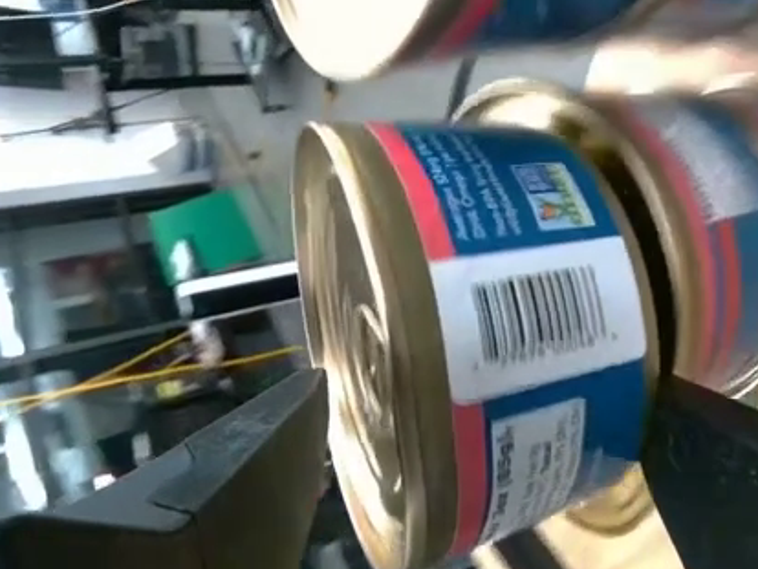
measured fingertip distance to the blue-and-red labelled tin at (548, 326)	28 mm
